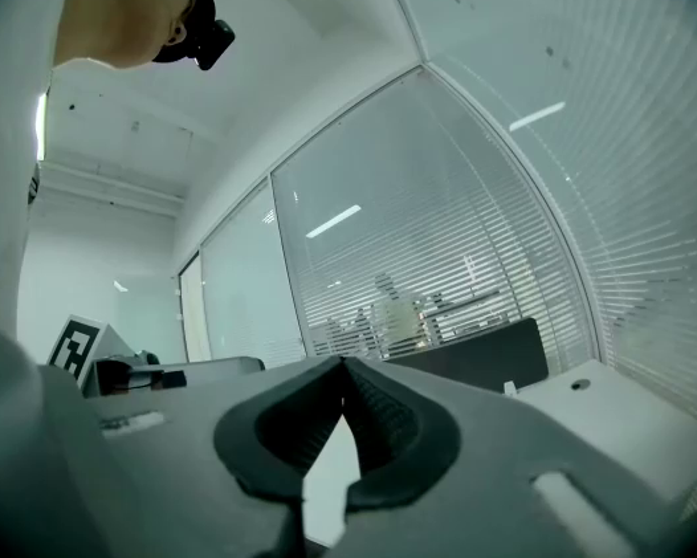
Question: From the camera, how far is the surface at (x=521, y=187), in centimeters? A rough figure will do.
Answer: 56 centimeters

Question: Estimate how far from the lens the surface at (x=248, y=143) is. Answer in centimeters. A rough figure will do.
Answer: 136 centimeters

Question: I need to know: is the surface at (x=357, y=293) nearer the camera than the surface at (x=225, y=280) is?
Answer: yes

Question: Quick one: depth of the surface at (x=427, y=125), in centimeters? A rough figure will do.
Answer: 72 centimeters

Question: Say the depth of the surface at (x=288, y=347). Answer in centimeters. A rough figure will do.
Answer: 108 centimeters

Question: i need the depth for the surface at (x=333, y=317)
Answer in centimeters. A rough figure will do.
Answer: 95 centimeters

